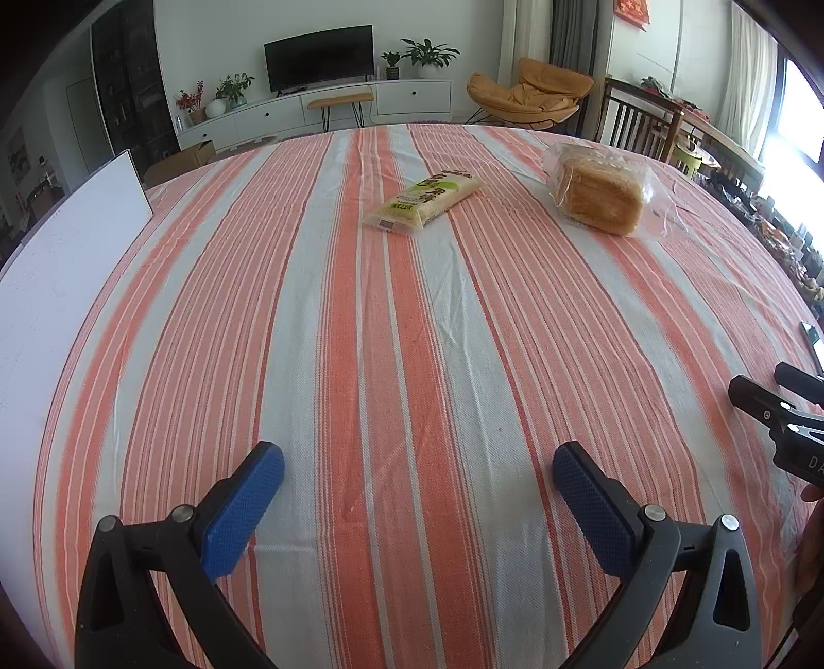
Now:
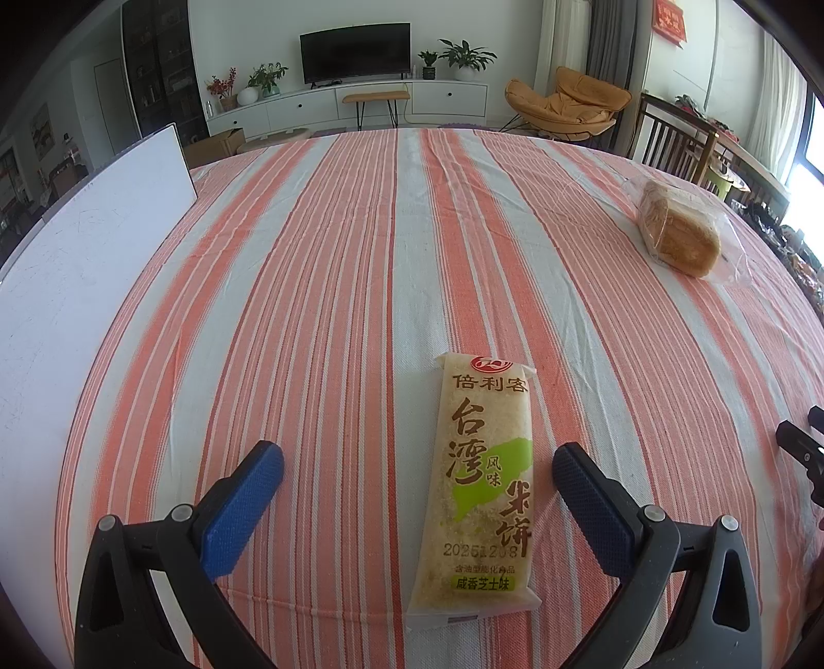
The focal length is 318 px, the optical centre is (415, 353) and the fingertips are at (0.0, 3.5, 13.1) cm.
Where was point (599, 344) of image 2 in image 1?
[475, 301]
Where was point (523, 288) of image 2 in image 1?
[403, 259]
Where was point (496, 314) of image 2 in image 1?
[369, 284]
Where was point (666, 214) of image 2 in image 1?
[572, 173]
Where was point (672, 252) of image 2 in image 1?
[588, 211]
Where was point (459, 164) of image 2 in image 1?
[378, 158]
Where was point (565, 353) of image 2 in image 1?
[433, 312]
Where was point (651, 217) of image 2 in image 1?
[561, 179]
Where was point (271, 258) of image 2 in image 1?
[200, 260]
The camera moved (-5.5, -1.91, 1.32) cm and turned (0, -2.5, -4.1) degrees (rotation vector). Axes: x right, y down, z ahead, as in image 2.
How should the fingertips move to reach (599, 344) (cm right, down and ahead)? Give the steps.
Same point in image 1: (475, 301)
Lens distortion: too large to triangulate
Estimated depth: about 14.3 cm
Right of the camera: about 9.4 cm
Down from the camera: about -0.5 cm
Offset = (right, down, depth) - fingertips = (9.4, -0.5, 14.3) - (0.0, 3.5, 13.1) = (9.4, -4.0, 1.2) cm
Between the fingers? no
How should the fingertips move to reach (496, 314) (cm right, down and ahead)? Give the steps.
Same point in image 1: (369, 284)
Lens distortion: small
Corrected for the turn = (369, 284) rotated by (0, 2.5, 4.1) degrees = (388, 282)
Disparity in x = 388 - 496 = -108 px
Pixels from centre = 388 - 415 = -27 px
Depth = (focal length * move right - pixels from centre * move ahead) / disparity = (318 * (-5.5) - (-27) * 1.32) / (-108) = (-1749 - (-35.64)) / (-108) = -1713.36 / (-108) = 15.9 cm
Right of the camera = (x - centre x) * depth / focal length = (496 - 415) * 15.9 / 318 = 4.1 cm
Down from the camera = (y - centre y) * depth / focal length = (314 - 353) * 15.9 / 318 = -2.0 cm
Offset = (right, down, depth) - fingertips = (4.1, -2.0, 15.9) - (0.0, 3.5, 13.1) = (4.1, -5.5, 2.8) cm
Between the fingers? no
